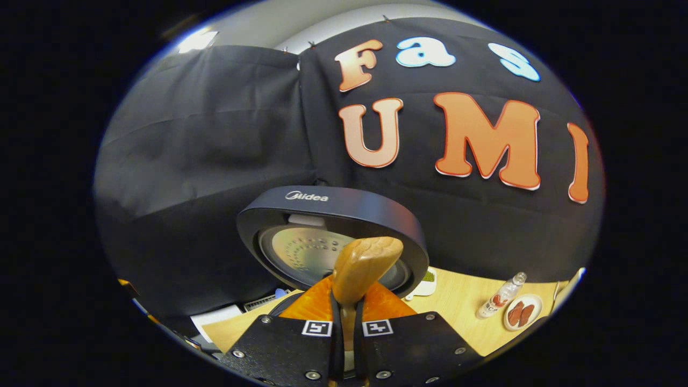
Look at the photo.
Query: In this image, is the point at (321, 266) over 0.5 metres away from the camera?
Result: no
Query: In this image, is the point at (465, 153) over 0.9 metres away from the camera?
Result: no
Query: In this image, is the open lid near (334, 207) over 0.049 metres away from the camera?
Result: yes
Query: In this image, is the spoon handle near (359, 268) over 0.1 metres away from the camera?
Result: no
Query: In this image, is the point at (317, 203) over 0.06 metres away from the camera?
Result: yes
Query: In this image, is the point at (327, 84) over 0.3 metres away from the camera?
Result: yes
